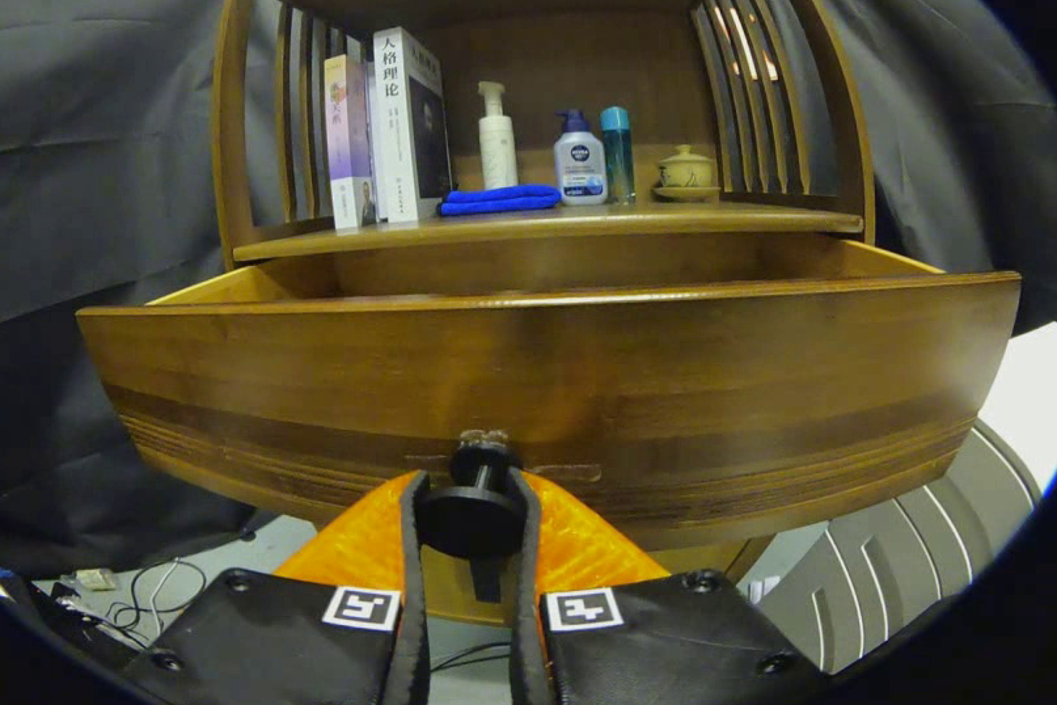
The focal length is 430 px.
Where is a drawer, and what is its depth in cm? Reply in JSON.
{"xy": [549, 383], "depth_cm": 15.3}
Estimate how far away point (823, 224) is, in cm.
24.3
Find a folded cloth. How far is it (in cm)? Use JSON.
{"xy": [499, 201], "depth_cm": 46.5}
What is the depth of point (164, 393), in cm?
18.6
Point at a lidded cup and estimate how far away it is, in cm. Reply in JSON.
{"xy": [686, 171], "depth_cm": 46.6}
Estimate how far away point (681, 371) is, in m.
0.141
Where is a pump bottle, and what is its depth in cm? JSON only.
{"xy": [497, 136], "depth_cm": 49.4}
